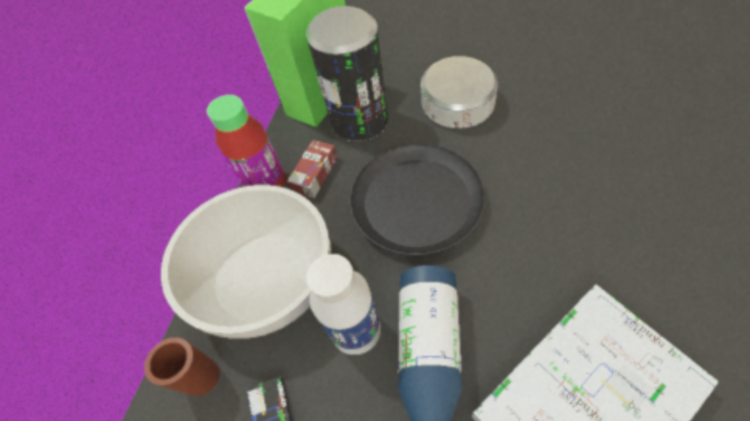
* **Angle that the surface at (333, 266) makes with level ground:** 0 degrees
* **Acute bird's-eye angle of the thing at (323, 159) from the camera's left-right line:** 67 degrees
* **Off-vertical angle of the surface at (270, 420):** 90 degrees
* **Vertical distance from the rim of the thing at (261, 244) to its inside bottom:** 46 mm
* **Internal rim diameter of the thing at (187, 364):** 28 mm
